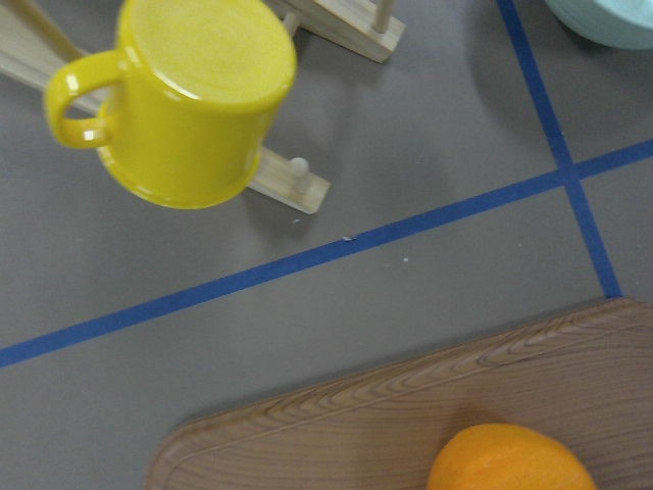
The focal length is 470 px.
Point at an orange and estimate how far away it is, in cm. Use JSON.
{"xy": [510, 463], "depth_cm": 20.3}
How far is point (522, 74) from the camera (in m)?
0.289
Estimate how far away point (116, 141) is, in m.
0.196
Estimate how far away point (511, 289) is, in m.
0.274
